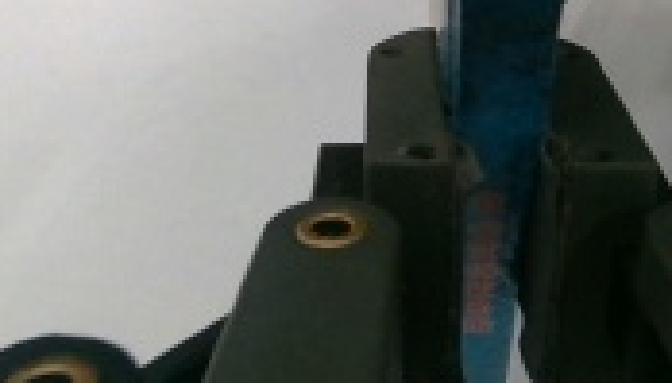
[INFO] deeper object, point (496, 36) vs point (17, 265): point (17, 265)
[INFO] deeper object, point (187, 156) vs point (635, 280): point (187, 156)
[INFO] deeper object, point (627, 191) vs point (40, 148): point (40, 148)
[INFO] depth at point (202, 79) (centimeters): 36.4
